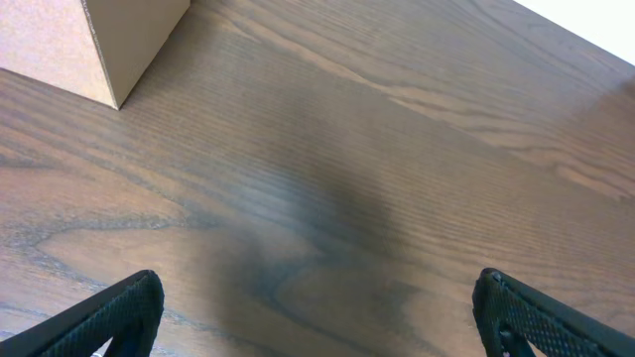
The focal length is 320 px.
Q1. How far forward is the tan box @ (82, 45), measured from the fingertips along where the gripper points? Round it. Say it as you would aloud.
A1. Twelve centimetres

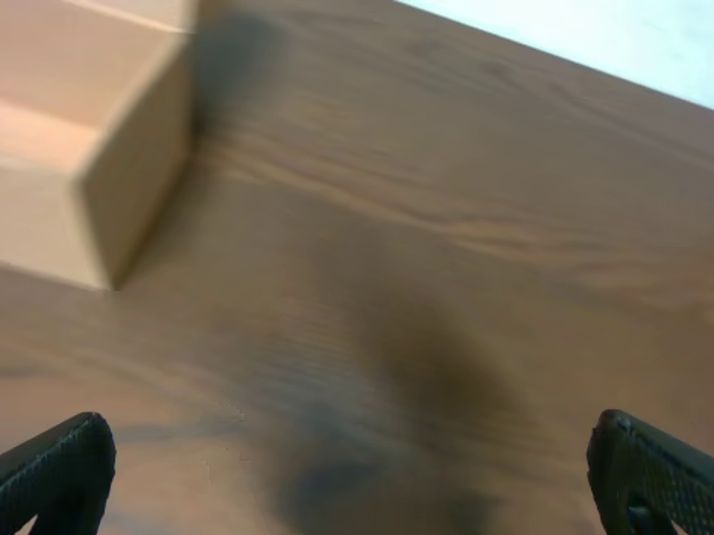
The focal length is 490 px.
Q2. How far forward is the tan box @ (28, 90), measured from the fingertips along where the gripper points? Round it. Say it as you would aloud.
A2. Thirty centimetres

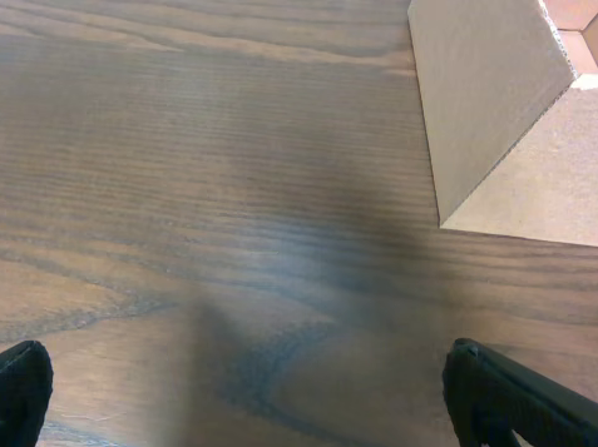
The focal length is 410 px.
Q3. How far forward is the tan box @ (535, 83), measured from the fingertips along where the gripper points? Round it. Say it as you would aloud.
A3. Nine centimetres

